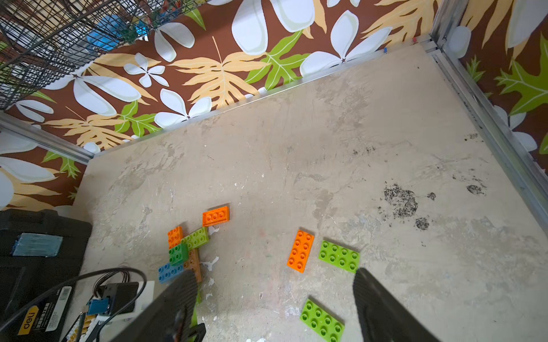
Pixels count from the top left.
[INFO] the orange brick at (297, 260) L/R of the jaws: right
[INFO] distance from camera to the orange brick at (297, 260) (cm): 34.7
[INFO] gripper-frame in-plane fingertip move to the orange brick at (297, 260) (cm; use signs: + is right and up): 4.3, -20.3
